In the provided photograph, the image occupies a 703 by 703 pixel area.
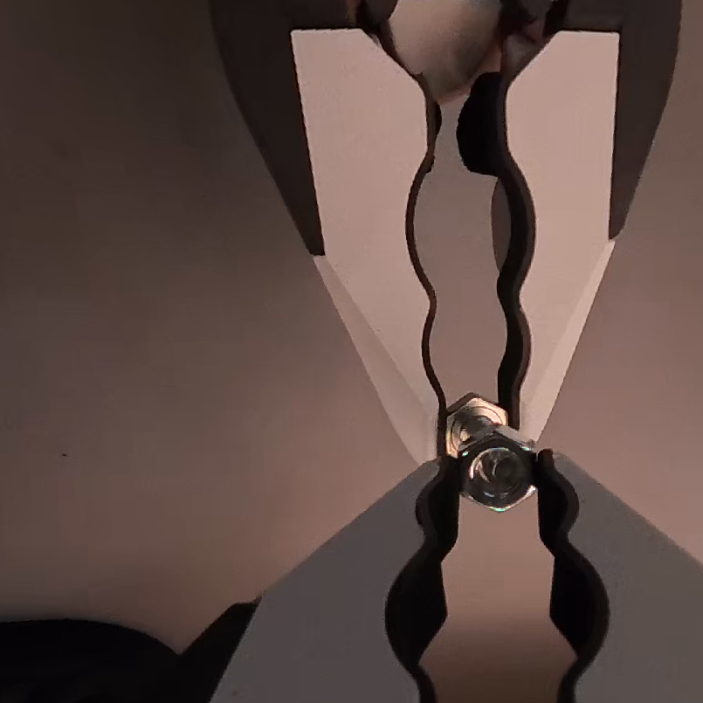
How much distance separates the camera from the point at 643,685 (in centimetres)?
6.9

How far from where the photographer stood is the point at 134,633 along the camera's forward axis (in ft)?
0.88

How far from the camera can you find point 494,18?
177 millimetres

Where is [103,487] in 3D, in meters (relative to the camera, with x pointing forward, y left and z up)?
(0.271, 0.084, -0.053)

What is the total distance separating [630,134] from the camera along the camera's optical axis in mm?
161

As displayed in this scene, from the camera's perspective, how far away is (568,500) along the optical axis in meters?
0.11

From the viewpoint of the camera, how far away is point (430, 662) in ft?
0.96

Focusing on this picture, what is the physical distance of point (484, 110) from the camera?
18.4cm

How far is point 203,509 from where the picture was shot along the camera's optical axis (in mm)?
276

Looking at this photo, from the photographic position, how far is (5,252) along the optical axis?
0.27 m
